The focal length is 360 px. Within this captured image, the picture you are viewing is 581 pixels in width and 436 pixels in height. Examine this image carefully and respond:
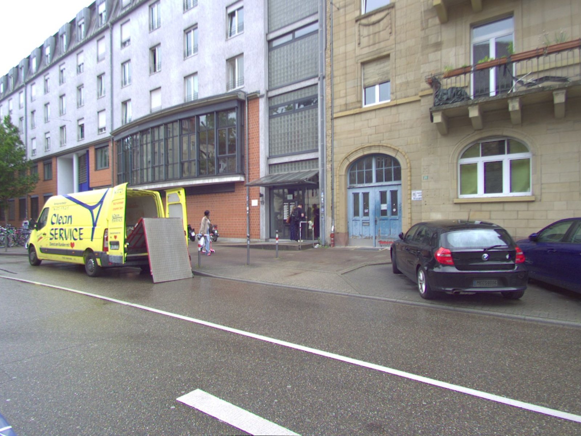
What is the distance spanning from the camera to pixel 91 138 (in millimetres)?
28179

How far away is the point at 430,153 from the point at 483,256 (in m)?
7.21

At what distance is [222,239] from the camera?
1936cm

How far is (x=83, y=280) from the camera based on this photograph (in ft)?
31.7

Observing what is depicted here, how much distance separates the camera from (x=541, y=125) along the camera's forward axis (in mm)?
11113

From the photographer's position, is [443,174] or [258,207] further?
[258,207]

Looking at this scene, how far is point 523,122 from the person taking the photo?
11.3 m

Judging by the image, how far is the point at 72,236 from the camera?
10.4 m

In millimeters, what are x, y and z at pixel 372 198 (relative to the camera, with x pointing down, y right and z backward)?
(-760, 3233, -14798)

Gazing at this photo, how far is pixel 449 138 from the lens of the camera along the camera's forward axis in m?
12.5

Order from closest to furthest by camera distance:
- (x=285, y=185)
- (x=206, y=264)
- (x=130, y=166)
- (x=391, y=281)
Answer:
1. (x=391, y=281)
2. (x=206, y=264)
3. (x=285, y=185)
4. (x=130, y=166)

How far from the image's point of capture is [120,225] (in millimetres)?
8821

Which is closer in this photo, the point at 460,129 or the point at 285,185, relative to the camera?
the point at 460,129

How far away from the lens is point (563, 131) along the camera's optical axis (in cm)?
1086

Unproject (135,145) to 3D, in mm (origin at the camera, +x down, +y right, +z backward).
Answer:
(-4958, -10933, -24808)

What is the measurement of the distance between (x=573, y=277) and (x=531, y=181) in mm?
5629

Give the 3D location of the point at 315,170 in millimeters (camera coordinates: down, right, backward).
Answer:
(-2065, 1106, -16319)

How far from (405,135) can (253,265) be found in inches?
291

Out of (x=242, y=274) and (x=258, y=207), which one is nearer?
(x=242, y=274)

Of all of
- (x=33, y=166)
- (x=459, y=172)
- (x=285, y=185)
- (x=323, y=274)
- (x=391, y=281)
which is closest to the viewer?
(x=391, y=281)

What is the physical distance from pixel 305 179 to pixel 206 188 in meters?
7.28

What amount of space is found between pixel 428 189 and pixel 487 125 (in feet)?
8.35

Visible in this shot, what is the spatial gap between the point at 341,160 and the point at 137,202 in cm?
824
